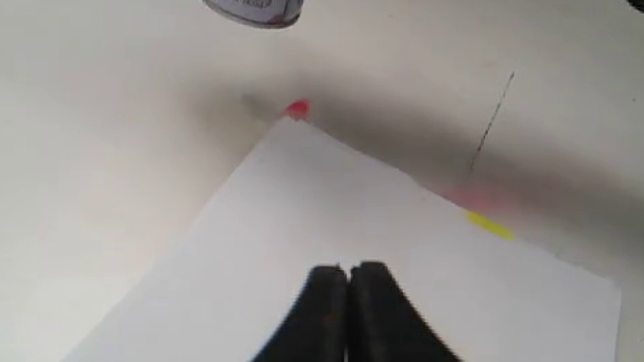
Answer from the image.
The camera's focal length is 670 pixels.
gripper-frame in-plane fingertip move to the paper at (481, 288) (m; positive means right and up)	(0.077, -0.129)
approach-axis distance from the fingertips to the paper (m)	0.230
